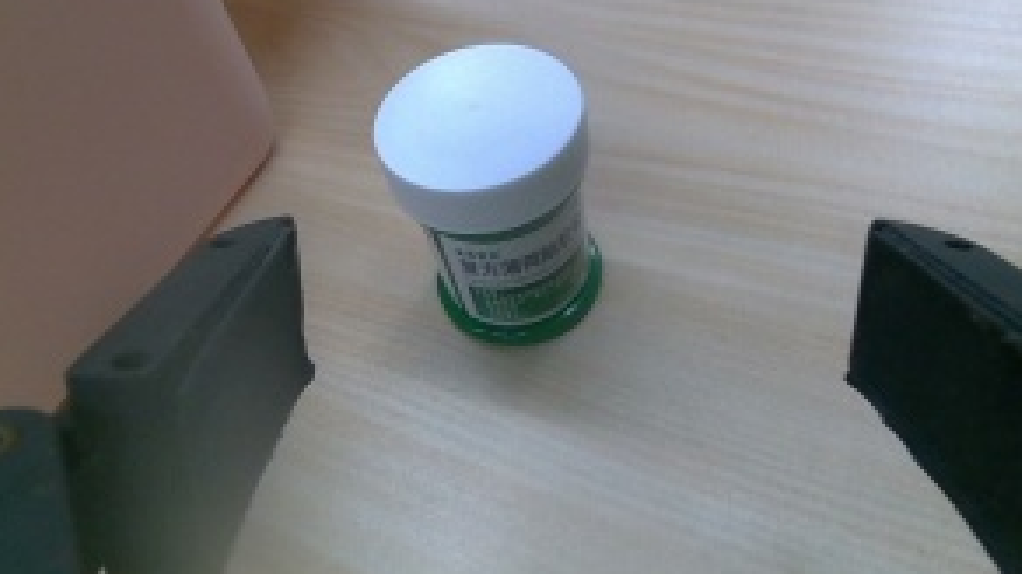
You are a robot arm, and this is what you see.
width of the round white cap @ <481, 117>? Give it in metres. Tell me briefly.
The width across the round white cap @ <481, 117> works out to 0.038m.
